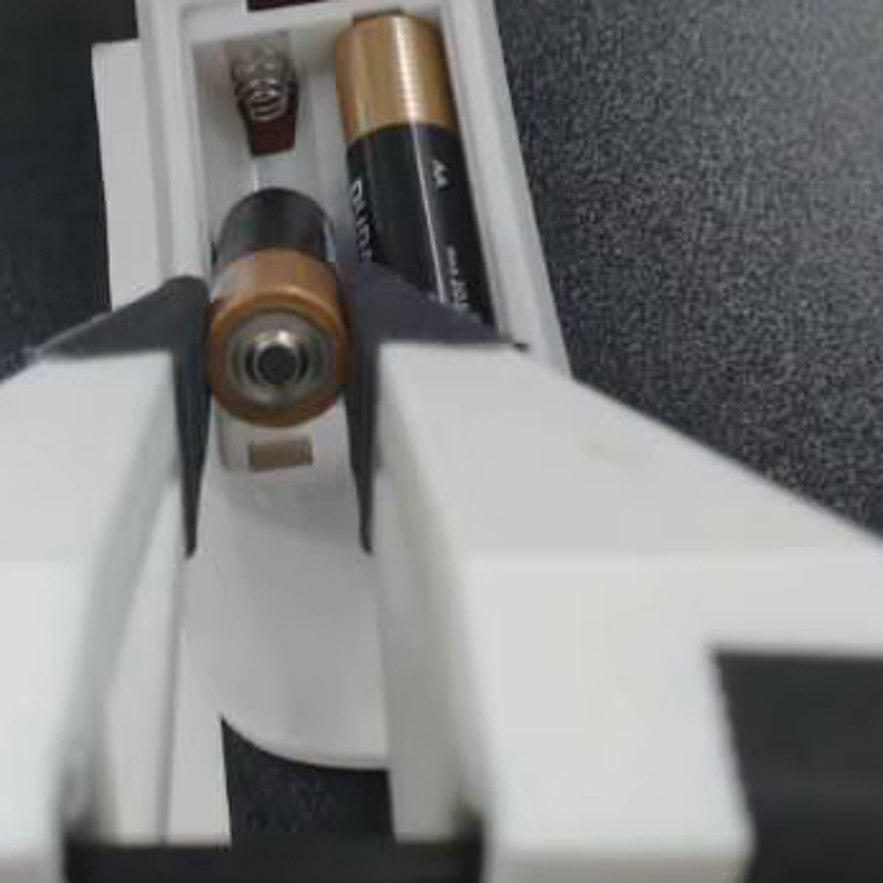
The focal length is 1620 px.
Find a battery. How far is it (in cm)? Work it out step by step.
Position in the image: (403, 151)
Edges: (350, 184), (463, 163)
Size in the image = sqrt((463 - 350)^2 + (184 - 163)^2) = 115 px
Actual size: about 1.3 cm
Depth = focal length * actual size / size in the image = 1620 * 1.3 / 115 = 18.3 cm
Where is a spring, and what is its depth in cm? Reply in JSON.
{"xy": [263, 75], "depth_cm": 20.1}
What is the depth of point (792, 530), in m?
0.070
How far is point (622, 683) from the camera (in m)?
0.061
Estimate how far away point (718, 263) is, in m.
0.204
